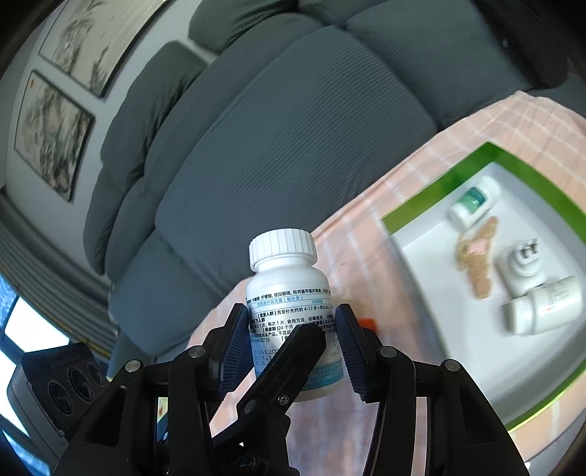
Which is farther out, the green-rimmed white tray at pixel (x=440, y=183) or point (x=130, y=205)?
The more distant is point (x=130, y=205).

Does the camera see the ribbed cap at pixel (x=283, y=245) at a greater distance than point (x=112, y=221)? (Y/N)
N

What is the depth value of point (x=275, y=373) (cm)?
I'd say 7.7 cm.

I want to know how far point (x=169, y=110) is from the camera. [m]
Maybe 0.515 m.

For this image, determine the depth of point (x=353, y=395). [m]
0.228 m from the camera.

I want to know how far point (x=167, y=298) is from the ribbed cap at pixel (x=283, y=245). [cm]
Close to 67.7 cm.

